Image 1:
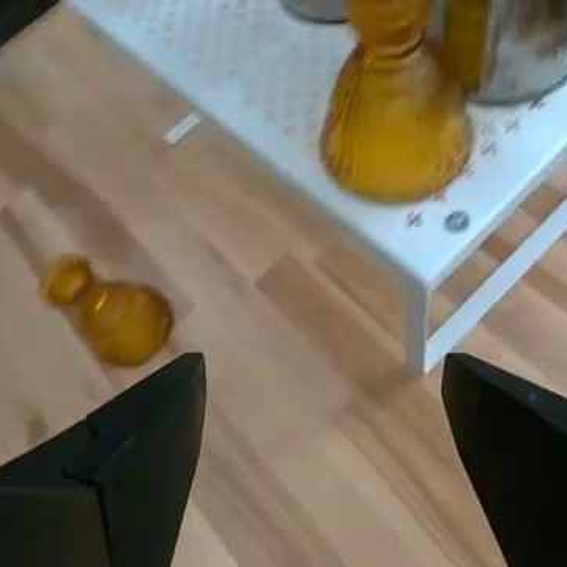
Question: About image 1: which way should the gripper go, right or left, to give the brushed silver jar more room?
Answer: left

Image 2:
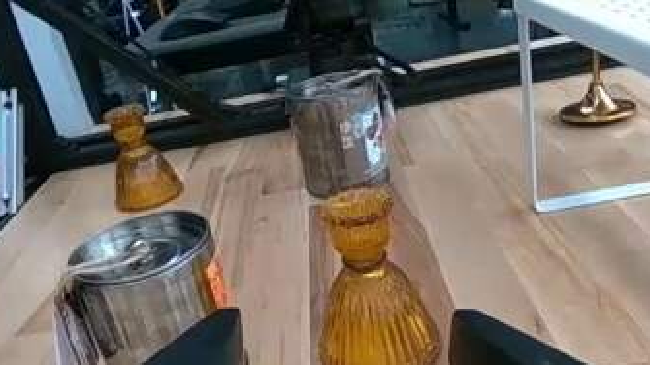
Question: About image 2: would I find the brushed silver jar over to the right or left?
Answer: left

